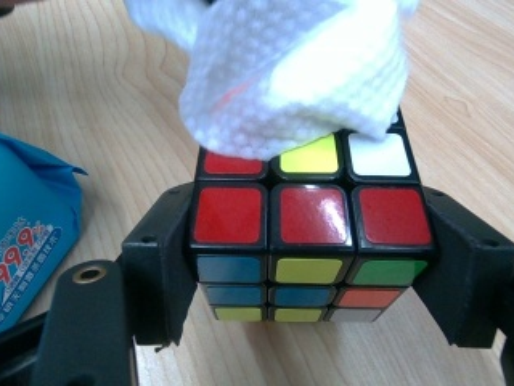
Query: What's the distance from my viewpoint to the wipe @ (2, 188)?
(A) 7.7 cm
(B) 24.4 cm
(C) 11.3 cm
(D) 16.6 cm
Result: (C)
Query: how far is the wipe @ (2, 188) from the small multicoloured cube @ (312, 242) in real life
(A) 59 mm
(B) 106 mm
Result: (B)
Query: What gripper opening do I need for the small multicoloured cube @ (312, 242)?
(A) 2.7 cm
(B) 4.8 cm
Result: (B)
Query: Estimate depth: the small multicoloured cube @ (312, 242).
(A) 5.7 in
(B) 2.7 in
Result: (B)
